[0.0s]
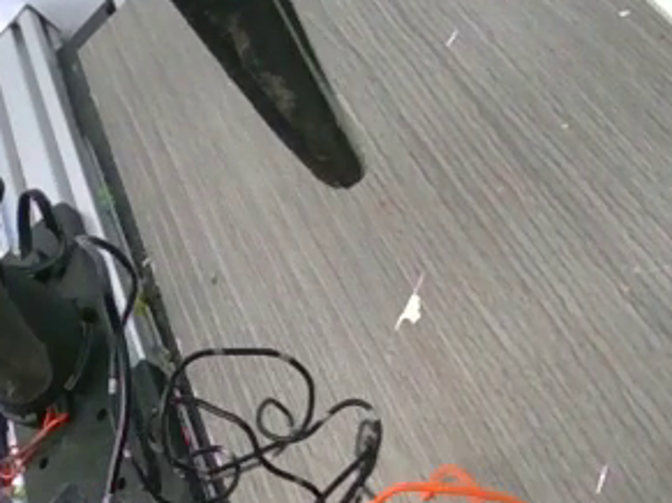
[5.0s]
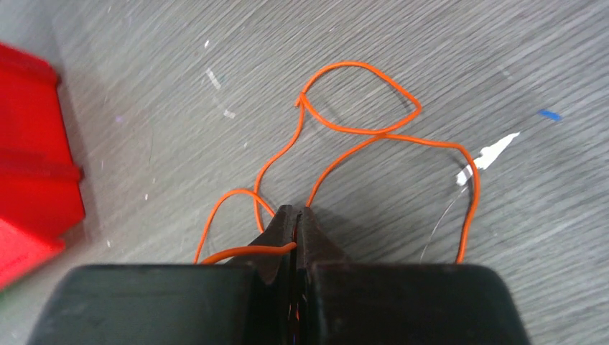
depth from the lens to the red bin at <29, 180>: 19.1 centimetres
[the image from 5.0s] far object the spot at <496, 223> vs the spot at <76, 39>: the spot at <76, 39>
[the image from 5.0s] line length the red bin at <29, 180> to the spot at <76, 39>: 12.8 centimetres
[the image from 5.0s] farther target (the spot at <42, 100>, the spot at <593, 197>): the spot at <42, 100>
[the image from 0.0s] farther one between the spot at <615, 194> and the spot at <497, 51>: the spot at <497, 51>
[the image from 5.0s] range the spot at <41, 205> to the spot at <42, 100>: 9.3 centimetres
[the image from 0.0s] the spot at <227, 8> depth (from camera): 11.9 centimetres
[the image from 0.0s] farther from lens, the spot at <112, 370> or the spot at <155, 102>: the spot at <155, 102>
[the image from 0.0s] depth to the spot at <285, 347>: 41.1 centimetres
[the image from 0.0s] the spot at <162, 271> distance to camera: 47.7 centimetres
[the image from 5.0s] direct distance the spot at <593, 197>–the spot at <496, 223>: 3.2 centimetres
